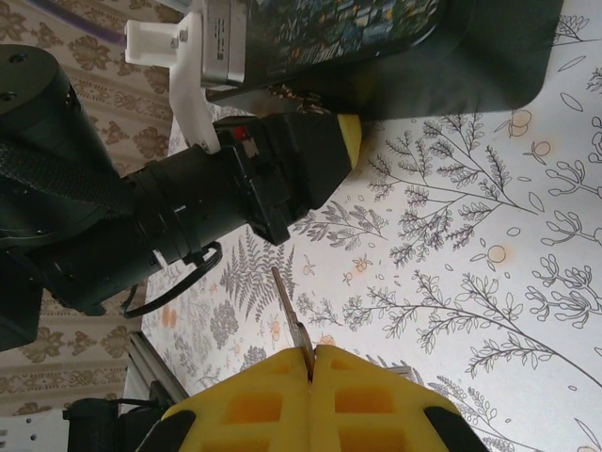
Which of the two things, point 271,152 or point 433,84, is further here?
point 271,152

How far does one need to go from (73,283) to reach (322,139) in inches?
5.84

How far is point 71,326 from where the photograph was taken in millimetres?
712

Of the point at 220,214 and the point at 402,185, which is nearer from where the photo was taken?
the point at 220,214

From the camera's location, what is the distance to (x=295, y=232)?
1.091ft

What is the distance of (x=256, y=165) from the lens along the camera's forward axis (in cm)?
19.8

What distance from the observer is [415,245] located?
22.7 cm

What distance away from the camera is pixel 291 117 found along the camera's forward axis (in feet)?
0.664

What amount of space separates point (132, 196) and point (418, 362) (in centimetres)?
17.9

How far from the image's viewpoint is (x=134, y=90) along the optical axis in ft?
2.482

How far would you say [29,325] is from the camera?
177mm

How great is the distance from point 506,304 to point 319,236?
0.508 feet

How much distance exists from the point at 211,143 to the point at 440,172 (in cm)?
13.3

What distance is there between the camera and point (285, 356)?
0.084 metres

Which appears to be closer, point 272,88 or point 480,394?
point 480,394

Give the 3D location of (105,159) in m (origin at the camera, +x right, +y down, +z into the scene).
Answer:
(-0.082, -0.027, 0.151)

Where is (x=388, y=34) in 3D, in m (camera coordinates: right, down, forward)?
(0.034, -0.076, 0.146)
